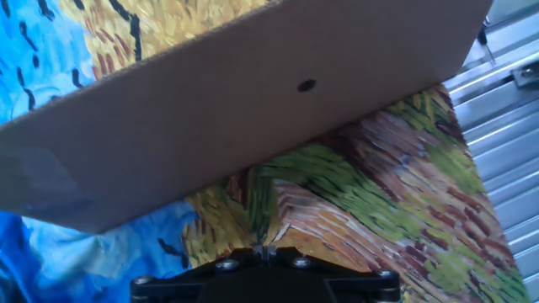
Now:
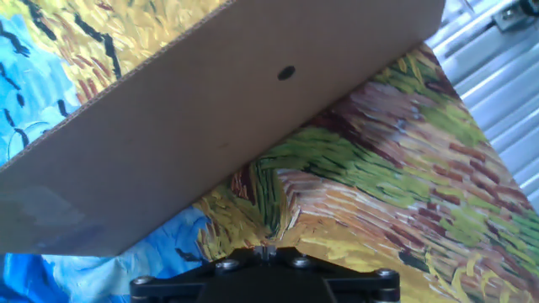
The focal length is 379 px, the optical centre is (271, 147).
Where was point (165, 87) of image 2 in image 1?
[188, 75]
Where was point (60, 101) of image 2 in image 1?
[75, 70]
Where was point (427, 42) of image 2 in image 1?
[445, 84]
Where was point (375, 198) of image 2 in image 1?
[366, 227]
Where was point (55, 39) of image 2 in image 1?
[82, 8]
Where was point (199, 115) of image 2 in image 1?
[213, 110]
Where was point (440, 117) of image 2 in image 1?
[444, 159]
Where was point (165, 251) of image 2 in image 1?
[147, 239]
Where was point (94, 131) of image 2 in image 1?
[109, 105]
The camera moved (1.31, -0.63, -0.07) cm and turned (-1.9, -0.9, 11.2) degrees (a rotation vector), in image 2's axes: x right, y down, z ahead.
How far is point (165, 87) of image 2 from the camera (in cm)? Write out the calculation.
In image 1: (188, 75)
Lens distortion: small
Without the rotation = (188, 75) rotated by (1.9, 0.9, -11.2) degrees = (180, 79)
Shift in x = 180 - 165 = 15 px
Pixels from centre = 180 - 271 = -91 px
Depth = (focal length * move right - pixels from centre * move ahead) / shift = (379 * 1.31 - (-91) * (-0.07)) / 15 = (496.49 - 6.37) / 15 = 490.12 / 15 = 32.7 cm
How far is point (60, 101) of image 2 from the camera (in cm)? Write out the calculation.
In image 1: (75, 70)
Lens distortion: small
Without the rotation = (75, 70) rotated by (1.9, 0.9, -11.2) degrees = (69, 97)
Shift in x = 69 - 60 = 9 px, too small to triangulate
Depth ≈ 55.3 cm
